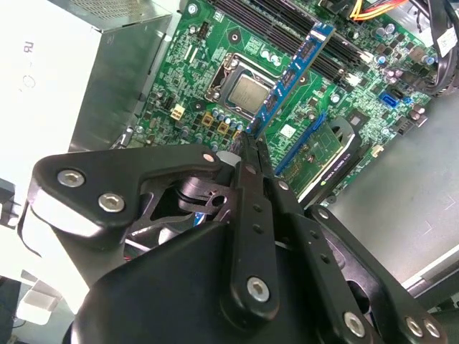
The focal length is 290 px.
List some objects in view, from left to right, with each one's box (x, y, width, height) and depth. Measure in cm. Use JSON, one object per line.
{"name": "metal power supply box", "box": [0, 0, 172, 185], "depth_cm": 14.0}
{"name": "green expansion card", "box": [130, 0, 303, 202], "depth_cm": 26.6}
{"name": "black cable bundle", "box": [403, 0, 56, 97], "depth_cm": 18.3}

